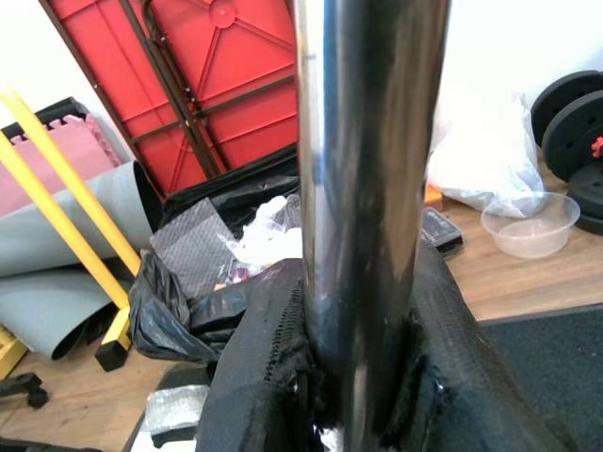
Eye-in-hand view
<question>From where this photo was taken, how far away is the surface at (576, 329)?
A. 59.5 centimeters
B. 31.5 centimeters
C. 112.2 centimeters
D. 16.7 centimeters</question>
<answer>A. 59.5 centimeters</answer>
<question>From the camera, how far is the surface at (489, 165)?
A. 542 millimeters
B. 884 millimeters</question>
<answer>B. 884 millimeters</answer>
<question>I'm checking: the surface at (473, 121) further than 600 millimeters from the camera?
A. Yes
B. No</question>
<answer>A. Yes</answer>
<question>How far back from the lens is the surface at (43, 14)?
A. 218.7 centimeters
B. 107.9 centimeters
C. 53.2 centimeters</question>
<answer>B. 107.9 centimeters</answer>
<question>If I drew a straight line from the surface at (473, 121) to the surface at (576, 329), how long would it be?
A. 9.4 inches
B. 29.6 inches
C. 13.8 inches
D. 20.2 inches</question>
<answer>D. 20.2 inches</answer>
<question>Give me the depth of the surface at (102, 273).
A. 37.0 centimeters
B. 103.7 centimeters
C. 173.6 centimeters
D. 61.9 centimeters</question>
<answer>B. 103.7 centimeters</answer>
